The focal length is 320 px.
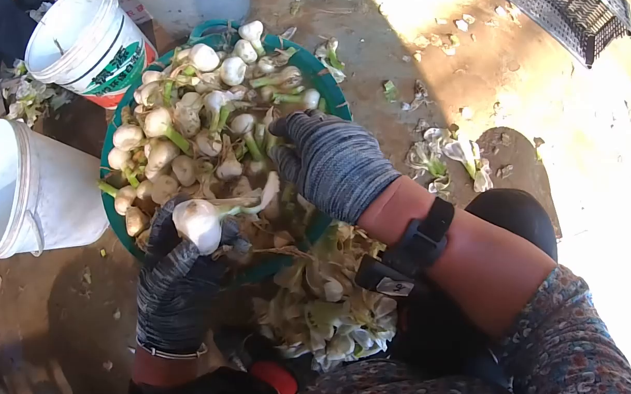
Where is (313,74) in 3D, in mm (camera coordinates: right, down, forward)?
(1, -249, 611)

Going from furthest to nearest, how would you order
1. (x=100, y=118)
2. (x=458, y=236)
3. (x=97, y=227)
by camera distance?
(x=100, y=118), (x=97, y=227), (x=458, y=236)

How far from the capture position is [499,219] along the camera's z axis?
331 mm

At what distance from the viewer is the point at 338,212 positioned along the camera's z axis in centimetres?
27.5

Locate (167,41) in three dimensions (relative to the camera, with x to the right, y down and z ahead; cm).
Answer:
(-43.9, -49.7, 82.8)

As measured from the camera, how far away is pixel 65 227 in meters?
0.56

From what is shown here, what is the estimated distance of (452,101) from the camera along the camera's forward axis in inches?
29.14

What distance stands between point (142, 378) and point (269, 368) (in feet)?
1.31

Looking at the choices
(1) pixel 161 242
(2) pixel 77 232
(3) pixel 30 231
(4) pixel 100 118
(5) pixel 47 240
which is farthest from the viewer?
(4) pixel 100 118

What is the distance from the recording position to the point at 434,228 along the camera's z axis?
247 mm

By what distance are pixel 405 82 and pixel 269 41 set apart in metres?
0.35

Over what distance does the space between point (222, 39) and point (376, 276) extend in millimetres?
606

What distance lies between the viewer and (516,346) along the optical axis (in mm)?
231

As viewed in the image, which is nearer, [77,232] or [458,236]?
[458,236]

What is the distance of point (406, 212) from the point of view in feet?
0.83

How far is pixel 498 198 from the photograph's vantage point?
13.51 inches

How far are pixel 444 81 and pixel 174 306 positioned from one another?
796mm

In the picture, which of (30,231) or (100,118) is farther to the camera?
(100,118)

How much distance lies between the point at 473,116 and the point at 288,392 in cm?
78.1

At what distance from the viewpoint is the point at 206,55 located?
0.56 metres

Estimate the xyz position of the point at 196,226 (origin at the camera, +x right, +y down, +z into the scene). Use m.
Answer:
(-0.100, 0.024, 0.257)

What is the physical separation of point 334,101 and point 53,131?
95.0 cm
